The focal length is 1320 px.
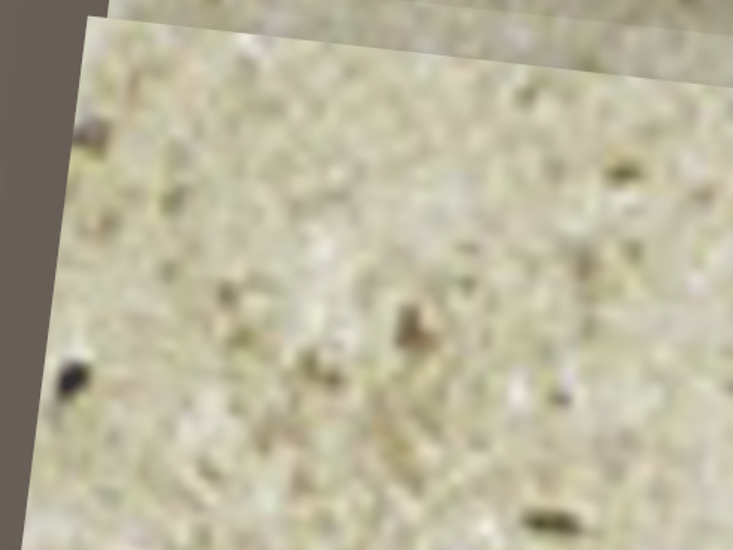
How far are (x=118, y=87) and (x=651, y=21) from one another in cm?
10

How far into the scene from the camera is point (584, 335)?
24cm

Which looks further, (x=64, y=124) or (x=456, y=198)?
(x=64, y=124)

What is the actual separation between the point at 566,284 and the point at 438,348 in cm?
3

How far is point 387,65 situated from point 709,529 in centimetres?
10

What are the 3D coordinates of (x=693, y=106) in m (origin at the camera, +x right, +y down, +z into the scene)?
(0.06, -0.03, 0.24)

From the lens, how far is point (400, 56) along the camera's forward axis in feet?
0.80

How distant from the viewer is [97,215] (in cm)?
25

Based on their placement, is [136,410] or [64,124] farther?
[64,124]

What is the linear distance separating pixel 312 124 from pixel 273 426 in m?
0.06

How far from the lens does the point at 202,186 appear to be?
0.25 m

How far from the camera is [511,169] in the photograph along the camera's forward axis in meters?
0.24

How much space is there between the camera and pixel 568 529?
0.24 m

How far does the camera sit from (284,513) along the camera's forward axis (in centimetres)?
25

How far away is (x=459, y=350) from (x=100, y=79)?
3.3 inches

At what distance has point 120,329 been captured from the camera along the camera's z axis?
0.25 metres

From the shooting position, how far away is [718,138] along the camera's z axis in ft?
0.79

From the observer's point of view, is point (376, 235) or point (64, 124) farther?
point (64, 124)

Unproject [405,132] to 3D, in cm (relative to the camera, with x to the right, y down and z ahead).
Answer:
(1, -3, 24)

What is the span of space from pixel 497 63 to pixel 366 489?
0.27ft

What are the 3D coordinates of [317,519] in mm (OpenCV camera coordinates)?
(-9, 45, 247)
